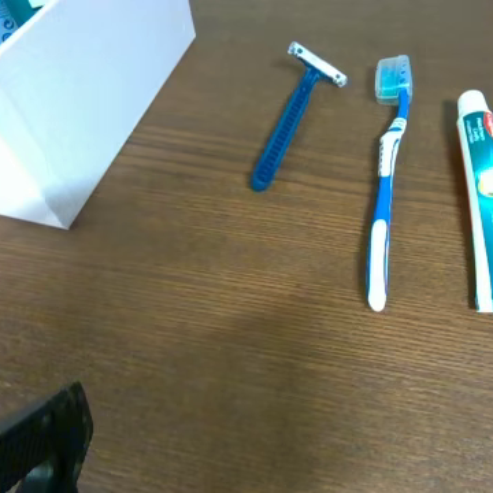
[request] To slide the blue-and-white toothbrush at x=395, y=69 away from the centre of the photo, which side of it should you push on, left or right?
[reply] left
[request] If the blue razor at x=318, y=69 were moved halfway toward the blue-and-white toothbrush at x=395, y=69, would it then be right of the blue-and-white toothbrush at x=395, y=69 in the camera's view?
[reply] no
